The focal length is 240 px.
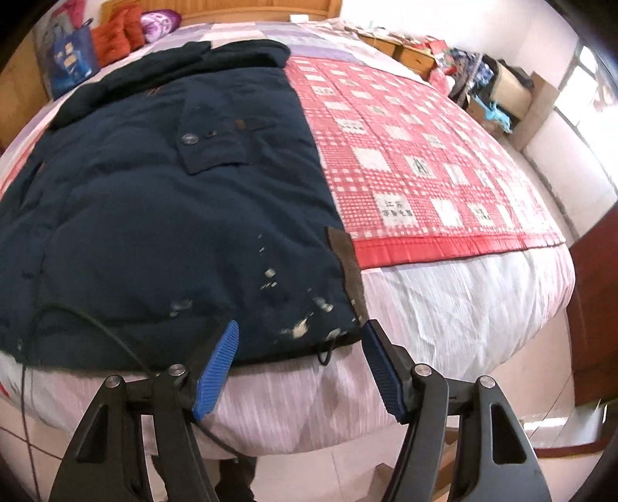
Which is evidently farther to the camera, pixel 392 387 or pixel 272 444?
pixel 272 444

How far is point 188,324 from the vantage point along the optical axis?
13.0 cm

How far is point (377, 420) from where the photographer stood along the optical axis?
142 millimetres

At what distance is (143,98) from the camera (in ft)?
0.95

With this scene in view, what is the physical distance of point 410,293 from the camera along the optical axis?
0.19 m

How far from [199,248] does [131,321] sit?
7.0 centimetres

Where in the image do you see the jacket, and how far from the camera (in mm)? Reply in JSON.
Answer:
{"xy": [155, 216], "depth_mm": 157}

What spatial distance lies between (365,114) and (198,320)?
396mm

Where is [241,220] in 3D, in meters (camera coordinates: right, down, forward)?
(-0.045, -0.030, 0.167)

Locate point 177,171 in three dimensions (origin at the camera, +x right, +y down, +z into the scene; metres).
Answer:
(-0.119, -0.085, 0.191)

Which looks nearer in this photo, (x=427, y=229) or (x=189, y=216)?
(x=189, y=216)

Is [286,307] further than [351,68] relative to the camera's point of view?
No

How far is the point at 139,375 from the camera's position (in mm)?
123

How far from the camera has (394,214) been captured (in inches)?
9.22

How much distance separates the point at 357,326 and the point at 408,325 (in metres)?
0.07

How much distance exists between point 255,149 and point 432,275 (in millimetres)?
215

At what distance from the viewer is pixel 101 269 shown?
0.13 metres

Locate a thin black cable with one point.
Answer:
(116, 340)

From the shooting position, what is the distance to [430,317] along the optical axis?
186 millimetres
